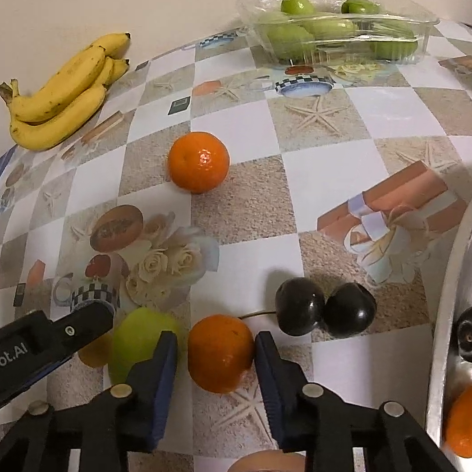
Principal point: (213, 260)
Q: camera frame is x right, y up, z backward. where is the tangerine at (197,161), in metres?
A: (-0.009, 0.065, -0.157)
